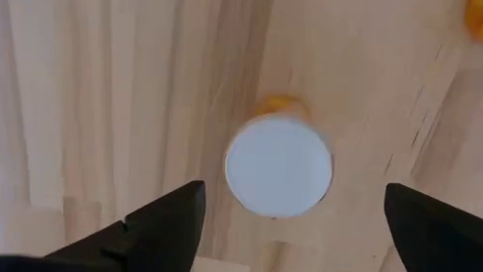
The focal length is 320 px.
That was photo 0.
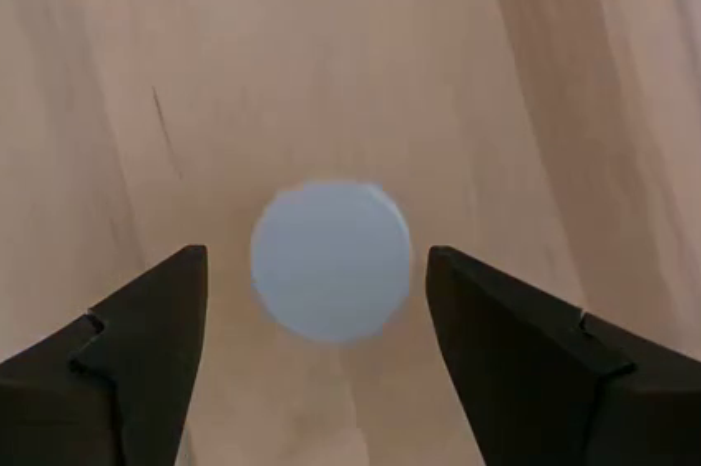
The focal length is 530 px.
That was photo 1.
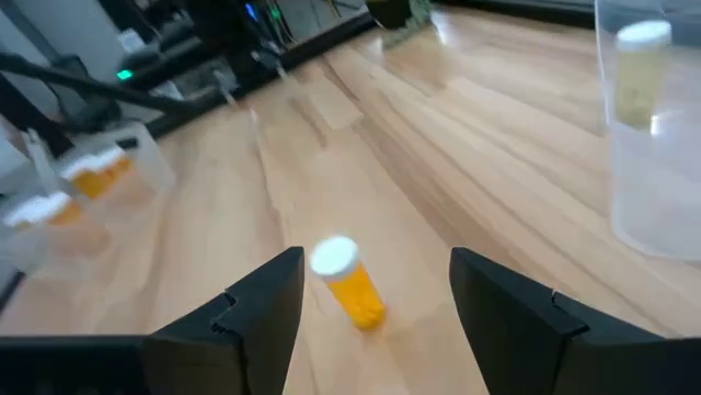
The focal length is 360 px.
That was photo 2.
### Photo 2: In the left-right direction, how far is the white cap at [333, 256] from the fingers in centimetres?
Left by 1.9 cm

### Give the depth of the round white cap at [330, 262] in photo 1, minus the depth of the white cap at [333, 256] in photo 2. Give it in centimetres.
-10.1 cm

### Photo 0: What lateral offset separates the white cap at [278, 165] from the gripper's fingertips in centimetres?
Left by 0.8 cm

